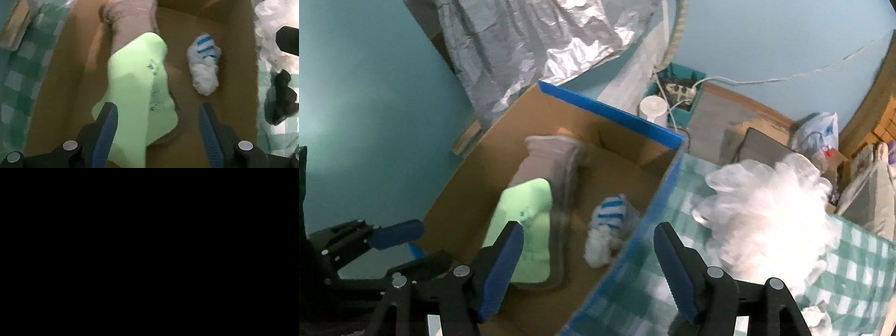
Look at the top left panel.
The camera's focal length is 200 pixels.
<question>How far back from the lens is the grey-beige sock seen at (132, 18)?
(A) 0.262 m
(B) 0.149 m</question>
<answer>(A)</answer>
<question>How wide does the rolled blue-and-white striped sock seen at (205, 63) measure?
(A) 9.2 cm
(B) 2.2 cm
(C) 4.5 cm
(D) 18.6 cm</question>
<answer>(C)</answer>
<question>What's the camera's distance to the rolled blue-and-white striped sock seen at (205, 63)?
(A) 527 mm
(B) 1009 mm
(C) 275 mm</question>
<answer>(C)</answer>
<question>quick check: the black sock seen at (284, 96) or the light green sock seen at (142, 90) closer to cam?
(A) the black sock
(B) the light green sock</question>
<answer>(B)</answer>
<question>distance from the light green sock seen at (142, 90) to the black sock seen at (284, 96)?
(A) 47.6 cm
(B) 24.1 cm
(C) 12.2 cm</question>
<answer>(B)</answer>
